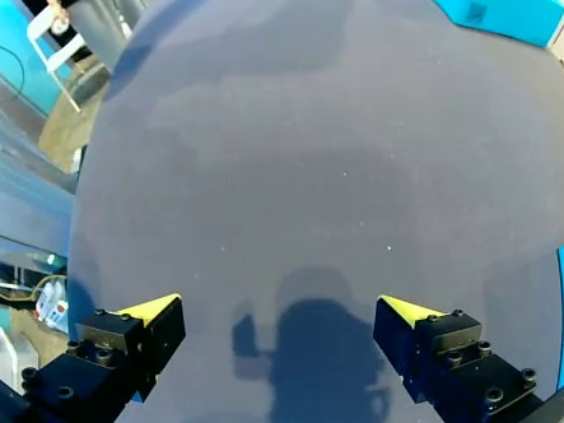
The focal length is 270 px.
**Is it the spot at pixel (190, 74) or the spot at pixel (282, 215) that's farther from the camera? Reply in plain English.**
I think the spot at pixel (190, 74).

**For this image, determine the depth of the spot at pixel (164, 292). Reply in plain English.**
0.253 meters.

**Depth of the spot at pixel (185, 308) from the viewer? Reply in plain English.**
It's about 0.245 meters away.

